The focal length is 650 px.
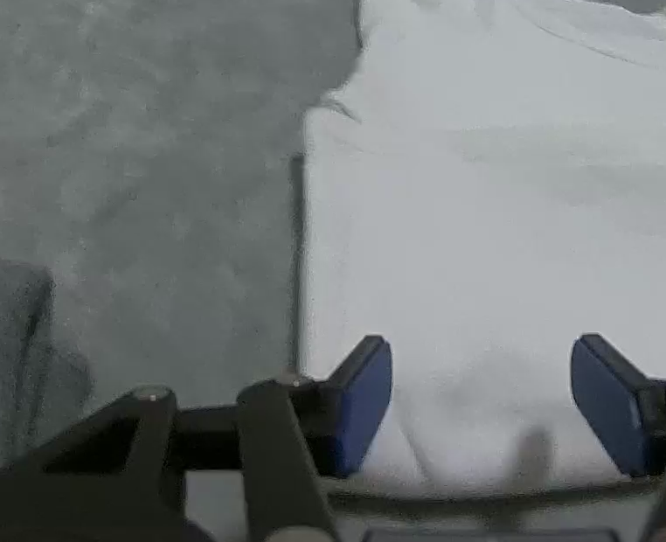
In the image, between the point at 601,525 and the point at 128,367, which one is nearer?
the point at 601,525

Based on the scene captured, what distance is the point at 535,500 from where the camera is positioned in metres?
0.175

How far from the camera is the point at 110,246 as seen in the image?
0.728 feet

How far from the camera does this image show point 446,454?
0.175 meters

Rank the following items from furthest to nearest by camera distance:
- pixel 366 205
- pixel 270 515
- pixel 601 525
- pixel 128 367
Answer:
pixel 366 205, pixel 128 367, pixel 601 525, pixel 270 515

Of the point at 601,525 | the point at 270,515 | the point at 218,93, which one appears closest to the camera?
the point at 270,515

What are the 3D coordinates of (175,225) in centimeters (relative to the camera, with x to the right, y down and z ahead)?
(-5.7, -1.5, 23.0)

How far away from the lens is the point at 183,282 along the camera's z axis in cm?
21.6

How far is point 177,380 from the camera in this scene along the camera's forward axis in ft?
0.633

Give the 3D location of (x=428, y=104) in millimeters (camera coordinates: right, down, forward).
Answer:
(40, -72, 274)

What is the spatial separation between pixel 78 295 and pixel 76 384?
4.3cm

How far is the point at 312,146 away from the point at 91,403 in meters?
0.121

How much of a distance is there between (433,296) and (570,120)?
0.132 m

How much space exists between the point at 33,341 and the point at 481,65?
242 millimetres

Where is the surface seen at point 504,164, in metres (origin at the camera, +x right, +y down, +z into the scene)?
(0.068, -0.042, 0.251)

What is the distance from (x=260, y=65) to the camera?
295mm

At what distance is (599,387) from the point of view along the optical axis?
12.0 cm

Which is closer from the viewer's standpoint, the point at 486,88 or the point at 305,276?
the point at 305,276

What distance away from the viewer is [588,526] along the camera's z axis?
0.169 m

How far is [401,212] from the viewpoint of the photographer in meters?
0.230

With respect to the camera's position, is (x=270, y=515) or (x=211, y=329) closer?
(x=270, y=515)

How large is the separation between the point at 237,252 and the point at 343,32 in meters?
0.154

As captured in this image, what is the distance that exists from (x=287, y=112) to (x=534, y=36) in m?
0.157
